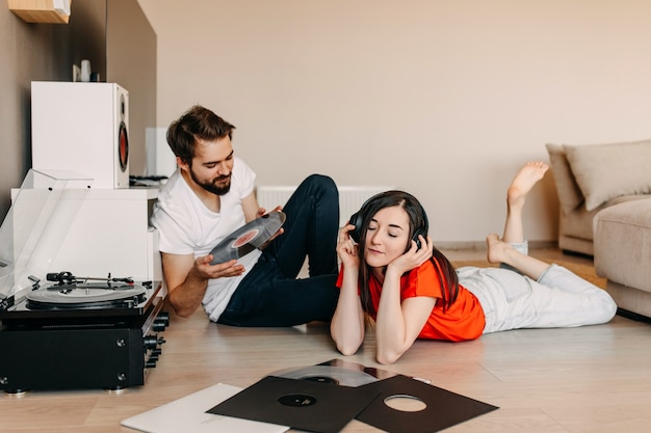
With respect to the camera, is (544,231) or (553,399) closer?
(553,399)

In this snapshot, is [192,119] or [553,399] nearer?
[553,399]

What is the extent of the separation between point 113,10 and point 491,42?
3267mm

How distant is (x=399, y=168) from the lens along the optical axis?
16.2 ft

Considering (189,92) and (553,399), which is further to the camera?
(189,92)

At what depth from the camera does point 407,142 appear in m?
4.92

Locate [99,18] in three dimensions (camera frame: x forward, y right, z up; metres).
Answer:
(3.30, -1.14, 1.00)

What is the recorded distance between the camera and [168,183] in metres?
2.17

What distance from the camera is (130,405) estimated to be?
58.1 inches

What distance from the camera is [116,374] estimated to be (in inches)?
59.9

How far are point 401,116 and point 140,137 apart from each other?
2.28 m

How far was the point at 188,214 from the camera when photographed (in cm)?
210

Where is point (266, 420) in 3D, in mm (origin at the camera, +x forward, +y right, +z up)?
(1342, -120, -417)

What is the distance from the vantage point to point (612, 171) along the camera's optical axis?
4156 mm

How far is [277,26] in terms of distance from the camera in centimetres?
477

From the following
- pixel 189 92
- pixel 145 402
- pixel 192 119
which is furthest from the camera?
pixel 189 92

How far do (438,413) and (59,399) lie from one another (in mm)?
862

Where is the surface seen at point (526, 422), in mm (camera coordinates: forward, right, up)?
(1400, 430, -440)

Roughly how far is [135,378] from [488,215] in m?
3.91

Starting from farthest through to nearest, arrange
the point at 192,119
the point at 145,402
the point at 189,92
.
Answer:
the point at 189,92
the point at 192,119
the point at 145,402

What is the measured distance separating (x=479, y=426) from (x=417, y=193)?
3.67m

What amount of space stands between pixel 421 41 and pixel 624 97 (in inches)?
66.2

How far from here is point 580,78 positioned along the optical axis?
5.07m
